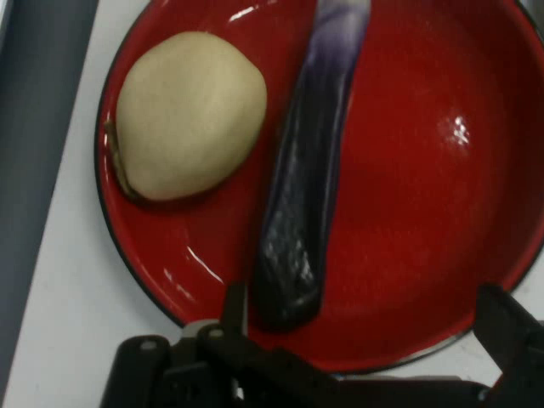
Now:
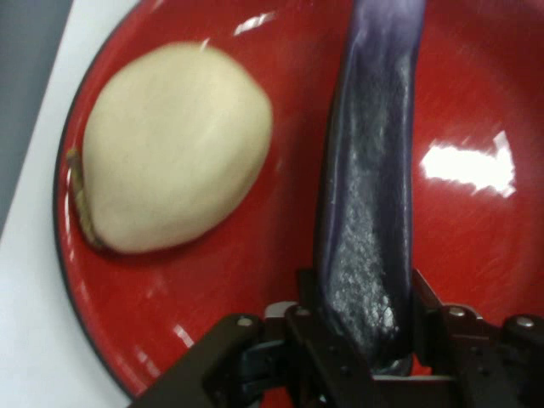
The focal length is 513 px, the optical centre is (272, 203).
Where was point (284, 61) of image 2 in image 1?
[277, 39]
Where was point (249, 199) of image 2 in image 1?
[251, 157]
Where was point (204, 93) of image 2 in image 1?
[208, 72]
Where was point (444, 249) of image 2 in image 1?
[411, 192]
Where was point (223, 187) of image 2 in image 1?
[226, 147]
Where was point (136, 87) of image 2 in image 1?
[155, 69]
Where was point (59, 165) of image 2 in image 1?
[98, 132]
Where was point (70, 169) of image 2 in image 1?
[106, 135]
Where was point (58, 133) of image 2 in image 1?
[95, 108]
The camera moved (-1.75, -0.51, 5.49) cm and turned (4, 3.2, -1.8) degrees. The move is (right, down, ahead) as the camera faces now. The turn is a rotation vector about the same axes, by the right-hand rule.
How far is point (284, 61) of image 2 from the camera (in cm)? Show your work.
In image 1: (277, 39)
Lens distortion: small
Without the rotation = (277, 39) rotated by (-4, -3.2, 1.8) degrees = (253, 77)
Disparity in x = 253 - 284 = -31 px
Pixels from centre = 253 - 272 = -19 px
Depth = (focal length × move right - pixels from centre × move ahead) / disparity = (513 × (-1.75) - (-19) × 5.49) / (-31) = (-897.75 - (-104.31)) / (-31) = -793.44 / (-31) = 25.6 cm
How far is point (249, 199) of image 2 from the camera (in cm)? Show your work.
In image 1: (251, 157)
Lens distortion: small
Without the rotation = (251, 157) rotated by (-4, -3.2, 1.8) degrees = (223, 192)
Disparity in x = 223 - 249 = -26 px
Pixels from centre = 223 - 272 = -49 px
Depth = (focal length × move right - pixels from centre × move ahead) / disparity = (513 × (-1.75) - (-49) × 5.49) / (-26) = (-897.75 - (-269.01)) / (-26) = -628.74 / (-26) = 24.2 cm
